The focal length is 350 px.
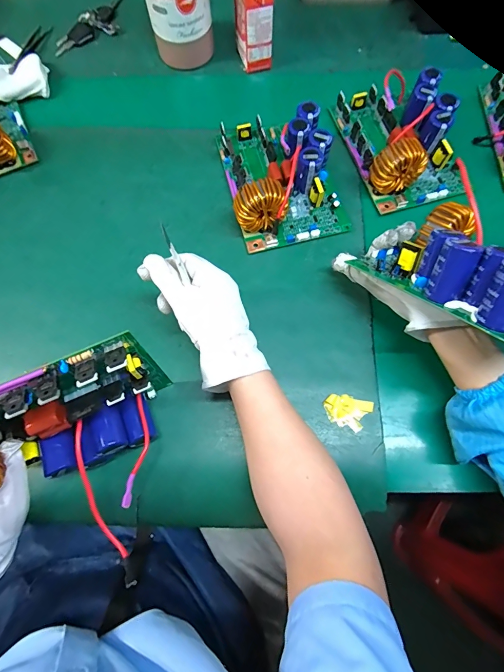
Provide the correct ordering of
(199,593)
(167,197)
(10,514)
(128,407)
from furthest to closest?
1. (167,197)
2. (199,593)
3. (128,407)
4. (10,514)

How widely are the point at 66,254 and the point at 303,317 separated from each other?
0.314 metres

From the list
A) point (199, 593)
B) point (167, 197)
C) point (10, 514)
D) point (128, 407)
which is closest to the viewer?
point (10, 514)

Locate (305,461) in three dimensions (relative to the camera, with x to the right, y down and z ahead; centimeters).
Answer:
(4.8, 11.2, 30.9)

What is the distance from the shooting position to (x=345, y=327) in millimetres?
414

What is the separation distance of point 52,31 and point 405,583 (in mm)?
1613

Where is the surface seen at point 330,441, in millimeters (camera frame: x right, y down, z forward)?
(85, 114, 376)

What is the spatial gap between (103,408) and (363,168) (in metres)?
0.441

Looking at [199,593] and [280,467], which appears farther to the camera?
[199,593]

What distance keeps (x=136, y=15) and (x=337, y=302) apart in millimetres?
621

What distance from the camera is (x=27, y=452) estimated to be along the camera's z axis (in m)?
0.333

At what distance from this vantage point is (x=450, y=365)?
13.65 inches

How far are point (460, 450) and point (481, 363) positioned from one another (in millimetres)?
88

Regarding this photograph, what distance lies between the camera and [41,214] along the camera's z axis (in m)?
0.466

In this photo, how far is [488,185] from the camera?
50.2 cm

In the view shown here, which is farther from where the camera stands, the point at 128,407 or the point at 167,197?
the point at 167,197

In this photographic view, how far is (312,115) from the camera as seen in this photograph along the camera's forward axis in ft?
1.455

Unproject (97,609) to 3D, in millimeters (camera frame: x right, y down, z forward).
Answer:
(-160, 284, 362)

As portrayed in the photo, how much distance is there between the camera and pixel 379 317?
42.0cm

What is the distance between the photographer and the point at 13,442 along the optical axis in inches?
11.95

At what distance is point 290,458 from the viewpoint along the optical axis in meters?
0.310

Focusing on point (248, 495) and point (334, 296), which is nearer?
point (248, 495)

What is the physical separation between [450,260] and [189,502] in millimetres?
343
